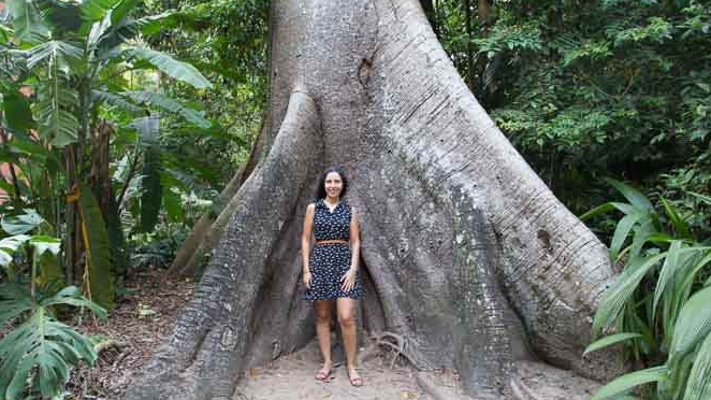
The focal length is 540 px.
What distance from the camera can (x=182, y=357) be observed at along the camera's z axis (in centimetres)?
333

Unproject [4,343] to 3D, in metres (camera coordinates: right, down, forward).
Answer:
(-1.73, 0.70, 2.55)

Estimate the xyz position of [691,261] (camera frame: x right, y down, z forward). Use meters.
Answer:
(1.60, 0.30, 2.68)

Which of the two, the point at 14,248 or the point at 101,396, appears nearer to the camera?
the point at 14,248

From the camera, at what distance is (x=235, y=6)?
15.5 ft

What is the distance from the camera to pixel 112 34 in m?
3.85

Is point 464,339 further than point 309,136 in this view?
No

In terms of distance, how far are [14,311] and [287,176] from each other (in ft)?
6.82

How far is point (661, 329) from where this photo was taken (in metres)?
2.96

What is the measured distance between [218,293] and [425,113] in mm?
1996

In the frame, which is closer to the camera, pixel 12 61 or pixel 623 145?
pixel 12 61

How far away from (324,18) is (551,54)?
1875 millimetres

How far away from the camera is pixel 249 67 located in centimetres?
643

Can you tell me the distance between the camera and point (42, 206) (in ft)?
14.0

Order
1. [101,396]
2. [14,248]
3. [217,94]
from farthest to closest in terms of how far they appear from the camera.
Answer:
[217,94], [101,396], [14,248]

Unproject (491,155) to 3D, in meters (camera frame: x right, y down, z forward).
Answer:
(0.92, -0.30, 3.77)

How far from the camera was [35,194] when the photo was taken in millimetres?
4354

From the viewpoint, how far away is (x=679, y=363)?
234 cm

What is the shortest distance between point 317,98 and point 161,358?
2.43 m

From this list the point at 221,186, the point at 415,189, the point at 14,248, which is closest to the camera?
the point at 14,248

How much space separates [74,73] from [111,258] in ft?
6.20

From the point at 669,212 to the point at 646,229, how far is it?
0.21 metres

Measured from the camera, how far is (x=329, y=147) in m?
4.54
